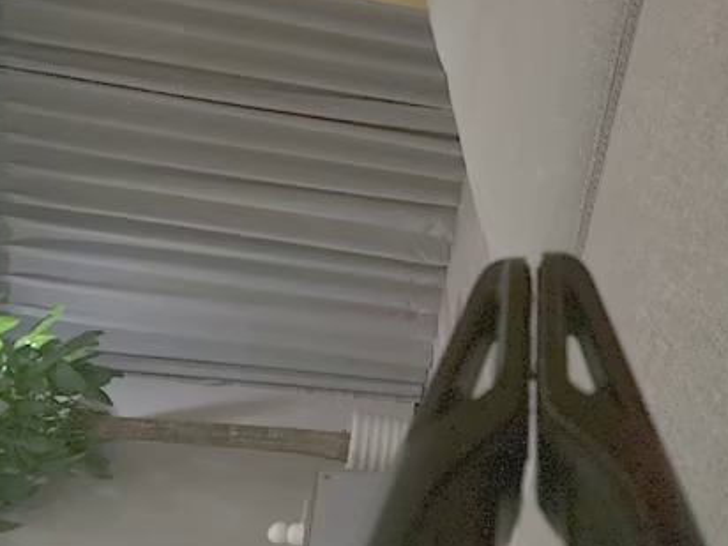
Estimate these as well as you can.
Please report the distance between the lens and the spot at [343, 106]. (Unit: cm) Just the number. 382.6
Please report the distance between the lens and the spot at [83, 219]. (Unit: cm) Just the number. 410.3
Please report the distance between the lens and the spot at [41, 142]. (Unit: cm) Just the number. 396.7
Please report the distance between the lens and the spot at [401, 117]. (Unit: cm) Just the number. 383.4
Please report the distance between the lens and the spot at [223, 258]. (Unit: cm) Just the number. 415.2
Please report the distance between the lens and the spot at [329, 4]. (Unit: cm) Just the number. 365.0
